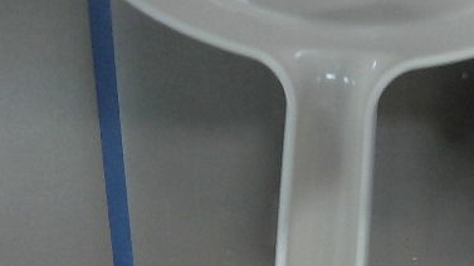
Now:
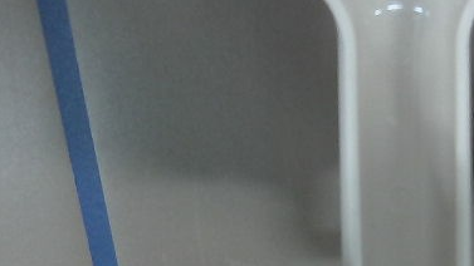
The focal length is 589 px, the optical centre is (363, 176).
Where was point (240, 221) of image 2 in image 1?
[232, 177]
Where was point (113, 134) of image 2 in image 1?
[135, 98]
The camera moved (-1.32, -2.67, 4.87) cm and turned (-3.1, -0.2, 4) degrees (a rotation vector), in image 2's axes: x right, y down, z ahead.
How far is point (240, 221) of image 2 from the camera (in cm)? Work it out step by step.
In image 1: (232, 177)
Lens distortion: small
Corrected for the turn = (232, 177) rotated by (3.1, 0.2, -4) degrees = (233, 154)
Parallax in y = 154 − 221 = -67 px
Pixels from centre = 154 − 176 = -22 px
Depth = (focal length × move down − pixels from centre × move ahead) / parallax = (589 × (-2.67) − (-22) × 4.87) / (-67) = (-1572.63 − (-107.14)) / (-67) = -1465.49 / (-67) = 21.9 cm
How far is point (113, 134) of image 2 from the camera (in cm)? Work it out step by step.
In image 1: (135, 98)
Lens distortion: small
Corrected for the turn = (135, 98) rotated by (3.1, 0.2, -4) degrees = (130, 82)
Parallax in y = 82 − 134 = -52 px
Pixels from centre = 82 − 176 = -94 px
Depth = (focal length × move down − pixels from centre × move ahead) / parallax = (589 × (-2.67) − (-94) × 4.87) / (-52) = (-1572.63 − (-457.78)) / (-52) = -1114.85 / (-52) = 21.4 cm
